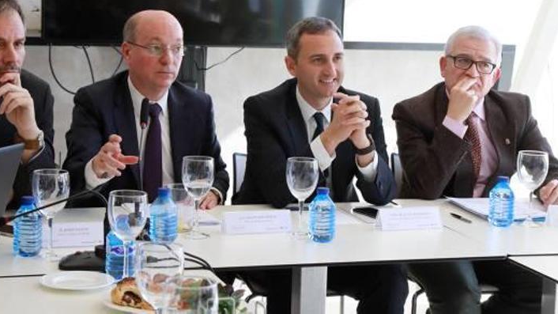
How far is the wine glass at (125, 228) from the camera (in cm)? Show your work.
Opposite edges: (126, 189), (131, 276)
Real span ~ 20.6 cm
Apparent span = sqrt((131 - 126)**2 + (276 - 189)**2) = 87 px
Focal length ~ 900 px
Depth = focal length * real span / apparent span = 900 * 20.6 / 87 = 213.1 cm
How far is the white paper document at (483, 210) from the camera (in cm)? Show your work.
Opposite edges: (446, 199), (546, 215)
Real span ~ 35.3 cm
Apparent span = sqrt((546 - 446)**2 + (215 - 199)**2) = 101 px
Depth = focal length * real span / apparent span = 900 * 35.3 / 101 = 314.6 cm
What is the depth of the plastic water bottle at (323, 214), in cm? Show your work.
Opposite edges: (322, 187), (321, 243)
Real span ~ 16.1 cm
Apparent span = sqrt((322 - 321)**2 + (243 - 187)**2) = 56 px
Depth = focal length * real span / apparent span = 900 * 16.1 / 56 = 258.8 cm
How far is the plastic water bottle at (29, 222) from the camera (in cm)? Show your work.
Opposite edges: (27, 196), (27, 257)
Real span ~ 15.8 cm
Apparent span = 257 - 196 = 61 px
Depth = focal length * real span / apparent span = 900 * 15.8 / 61 = 233.1 cm
